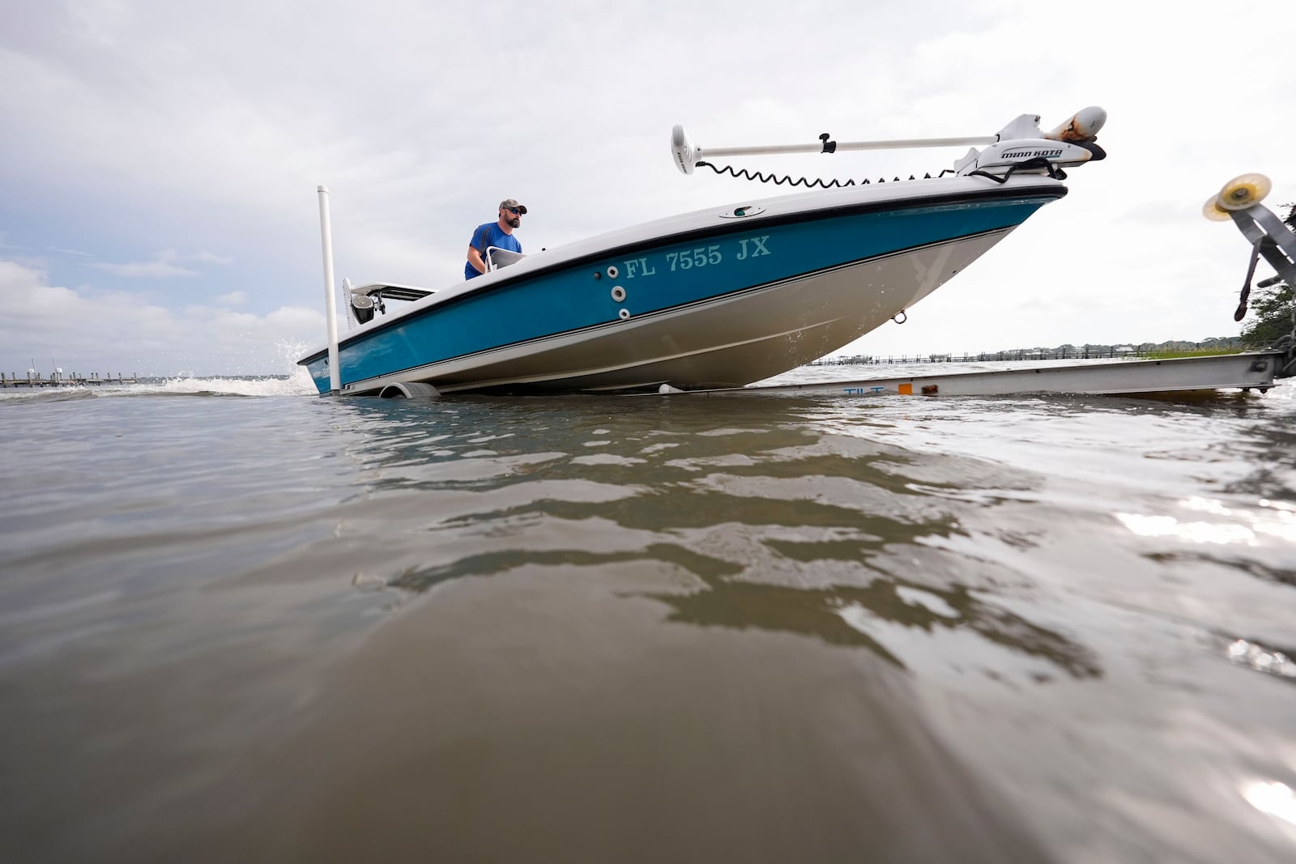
the boat registration number at pixel x=697, y=257 distance from viewpoint - 3.22 m
the boat registration number at pixel x=697, y=257 measured length - 0.77 m
